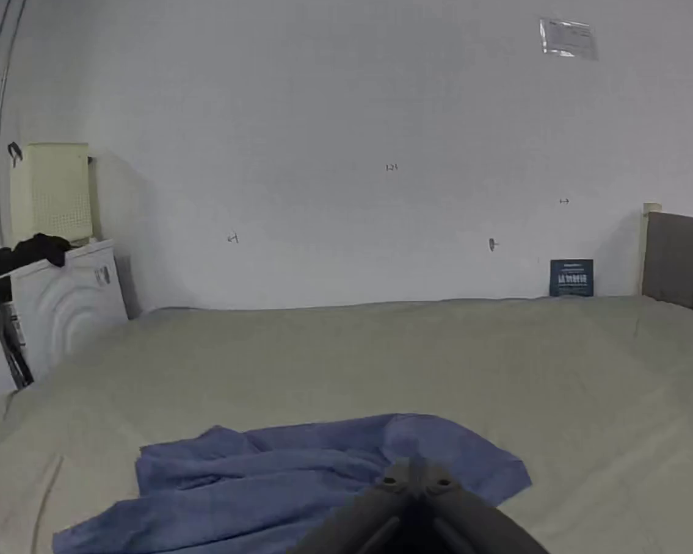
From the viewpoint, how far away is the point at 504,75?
998mm

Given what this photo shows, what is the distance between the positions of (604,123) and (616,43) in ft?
1.202

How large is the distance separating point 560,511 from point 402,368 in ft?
1.443

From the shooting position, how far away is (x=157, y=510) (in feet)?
1.184

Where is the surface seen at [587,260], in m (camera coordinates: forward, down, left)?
(1.052, -0.080, -0.864)

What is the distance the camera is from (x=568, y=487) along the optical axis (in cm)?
31.0

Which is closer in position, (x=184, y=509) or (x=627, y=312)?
(x=184, y=509)

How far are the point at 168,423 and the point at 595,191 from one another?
1.417 meters

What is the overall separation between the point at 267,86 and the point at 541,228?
1141mm

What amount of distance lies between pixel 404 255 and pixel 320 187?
38.8 centimetres

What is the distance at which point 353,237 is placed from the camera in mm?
1240

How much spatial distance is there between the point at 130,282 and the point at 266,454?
4.798 ft

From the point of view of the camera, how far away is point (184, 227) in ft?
4.599

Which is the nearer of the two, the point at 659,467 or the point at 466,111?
the point at 659,467

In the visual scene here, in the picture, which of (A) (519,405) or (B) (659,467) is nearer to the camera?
(B) (659,467)

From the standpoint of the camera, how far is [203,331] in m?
1.083

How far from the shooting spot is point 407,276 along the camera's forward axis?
122.2 cm

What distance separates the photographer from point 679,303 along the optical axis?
2.263 ft

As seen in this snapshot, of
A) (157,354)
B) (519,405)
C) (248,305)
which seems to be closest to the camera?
(519,405)

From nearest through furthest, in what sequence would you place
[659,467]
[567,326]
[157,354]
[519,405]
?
[659,467] < [519,405] < [567,326] < [157,354]

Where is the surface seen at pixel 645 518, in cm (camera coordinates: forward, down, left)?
(22.2, 27.6, -32.6)

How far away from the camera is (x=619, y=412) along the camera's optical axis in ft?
1.327

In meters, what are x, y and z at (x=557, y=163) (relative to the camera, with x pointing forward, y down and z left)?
(1.016, -0.418, -0.711)
